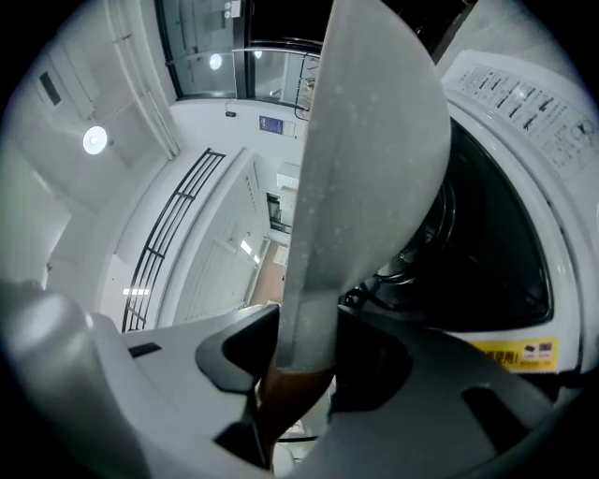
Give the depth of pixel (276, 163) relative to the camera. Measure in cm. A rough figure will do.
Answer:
~264 cm.
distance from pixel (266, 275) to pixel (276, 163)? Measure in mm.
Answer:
~3669 mm.
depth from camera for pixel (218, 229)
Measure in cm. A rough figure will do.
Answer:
~254 cm.
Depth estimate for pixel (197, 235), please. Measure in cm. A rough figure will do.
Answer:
~198 cm.
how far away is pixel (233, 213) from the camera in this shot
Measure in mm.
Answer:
~3018 mm.
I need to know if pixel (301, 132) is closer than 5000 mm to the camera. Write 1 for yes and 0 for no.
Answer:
1
